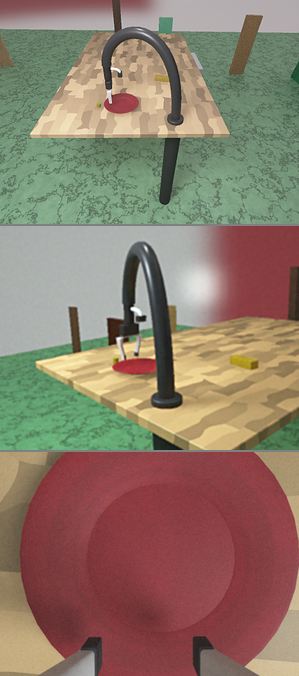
[INFO] camera depth of the surface at 236,598: 17.9 cm
[INFO] distance between the plate at 159,556 and the surface at 43,498: 9.5 cm
[INFO] the plate at 159,556 z-depth: 17.8 cm
[INFO] the surface at 43,498 camera range: 16.0 cm
[INFO] the surface at 257,491 distance from viewpoint: 16.9 cm
[INFO] distance from camera to the surface at 40,654: 18.0 cm
[INFO] Distance (the surface at 170,585, the surface at 236,598): 5.3 cm
